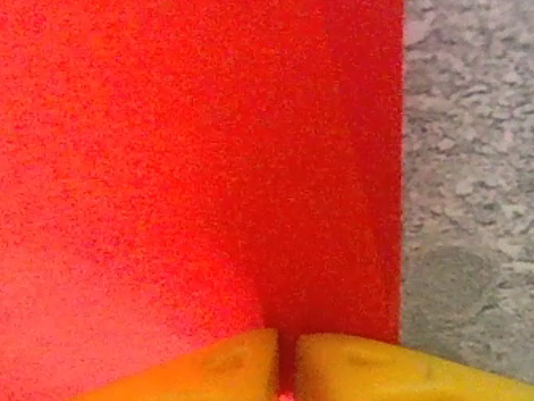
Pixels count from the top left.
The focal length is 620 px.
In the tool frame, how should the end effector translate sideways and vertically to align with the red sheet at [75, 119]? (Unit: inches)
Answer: left: 1.3 inches, up: 1.4 inches
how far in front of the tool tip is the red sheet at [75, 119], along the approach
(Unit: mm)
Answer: 10 millimetres
